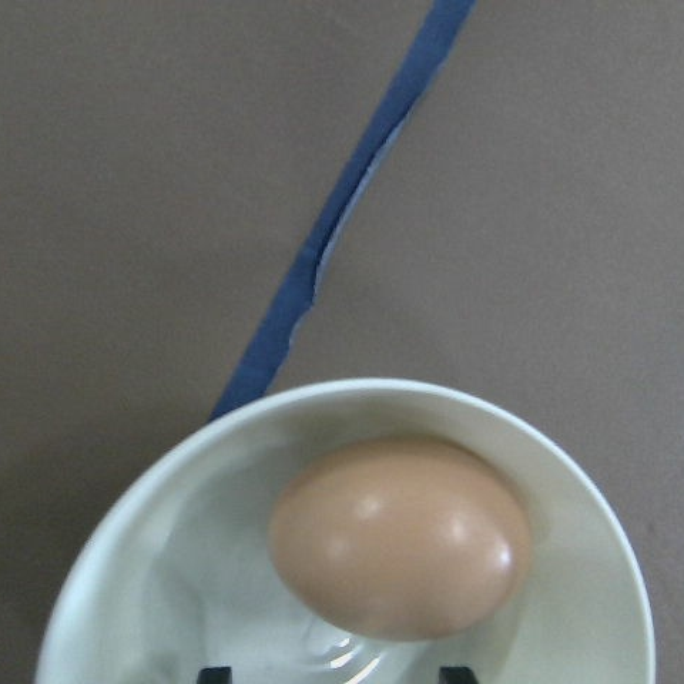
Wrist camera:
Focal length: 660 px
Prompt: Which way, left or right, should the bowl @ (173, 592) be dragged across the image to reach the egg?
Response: right

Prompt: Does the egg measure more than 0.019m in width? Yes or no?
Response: yes

